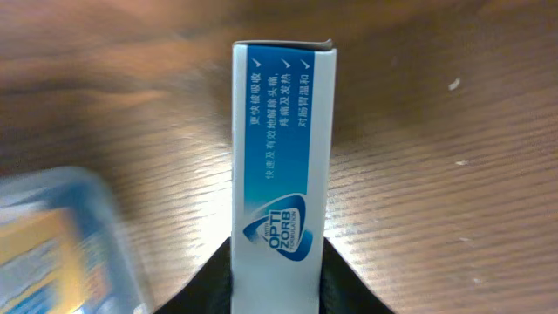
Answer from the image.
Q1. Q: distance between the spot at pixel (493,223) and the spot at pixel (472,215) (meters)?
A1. 0.011 meters

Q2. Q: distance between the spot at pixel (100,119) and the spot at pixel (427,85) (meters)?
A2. 0.149 meters

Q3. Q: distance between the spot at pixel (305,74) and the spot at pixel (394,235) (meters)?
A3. 0.108 meters

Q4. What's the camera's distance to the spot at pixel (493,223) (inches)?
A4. 5.3 inches

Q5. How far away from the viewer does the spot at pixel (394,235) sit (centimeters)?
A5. 13.9 centimeters

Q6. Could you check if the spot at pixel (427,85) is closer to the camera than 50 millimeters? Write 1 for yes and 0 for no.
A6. 0

